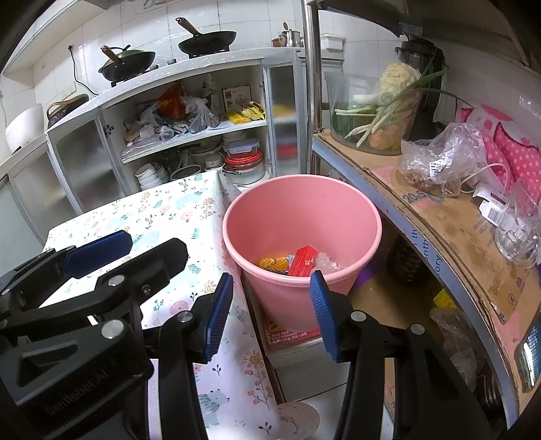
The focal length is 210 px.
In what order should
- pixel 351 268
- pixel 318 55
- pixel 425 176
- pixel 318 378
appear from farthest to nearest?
pixel 318 378, pixel 318 55, pixel 425 176, pixel 351 268

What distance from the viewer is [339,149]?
15.22 inches

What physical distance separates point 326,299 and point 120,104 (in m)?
1.30

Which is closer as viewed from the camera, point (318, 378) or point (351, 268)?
point (351, 268)

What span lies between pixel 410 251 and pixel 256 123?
0.85 metres

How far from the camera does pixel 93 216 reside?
0.35m

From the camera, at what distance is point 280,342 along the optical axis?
1.218 ft

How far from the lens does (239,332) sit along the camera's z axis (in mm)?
178

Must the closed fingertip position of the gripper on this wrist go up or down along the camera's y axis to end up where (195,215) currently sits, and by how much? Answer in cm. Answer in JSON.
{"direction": "up", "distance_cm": 4.9}

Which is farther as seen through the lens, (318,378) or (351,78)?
(318,378)

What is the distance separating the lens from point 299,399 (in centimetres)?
43.2

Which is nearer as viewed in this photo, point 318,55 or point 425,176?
point 425,176

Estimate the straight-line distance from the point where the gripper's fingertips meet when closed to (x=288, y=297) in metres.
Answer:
0.13

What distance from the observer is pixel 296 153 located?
0.67m

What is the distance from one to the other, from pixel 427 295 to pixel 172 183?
80.2 cm

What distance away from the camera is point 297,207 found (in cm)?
39.3

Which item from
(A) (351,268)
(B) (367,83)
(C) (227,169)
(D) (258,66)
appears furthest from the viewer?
(C) (227,169)

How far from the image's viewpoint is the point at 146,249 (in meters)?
0.28

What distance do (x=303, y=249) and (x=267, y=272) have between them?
0.620 ft

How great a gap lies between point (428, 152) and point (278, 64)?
1.878ft

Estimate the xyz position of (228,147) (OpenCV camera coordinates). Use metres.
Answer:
(-0.235, -0.405, 1.058)

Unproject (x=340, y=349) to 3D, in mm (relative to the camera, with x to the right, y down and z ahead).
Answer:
(25, 46, 63)

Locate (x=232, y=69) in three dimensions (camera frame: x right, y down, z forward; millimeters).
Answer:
(-245, -971, 1039)

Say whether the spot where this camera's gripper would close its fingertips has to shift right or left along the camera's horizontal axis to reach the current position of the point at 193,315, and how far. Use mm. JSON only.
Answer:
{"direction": "left", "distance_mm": 33}

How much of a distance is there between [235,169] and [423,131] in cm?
90.5

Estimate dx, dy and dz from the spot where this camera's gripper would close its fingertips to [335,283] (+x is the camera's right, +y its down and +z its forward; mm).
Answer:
(72, 33, 96)

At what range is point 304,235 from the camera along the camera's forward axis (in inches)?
16.82
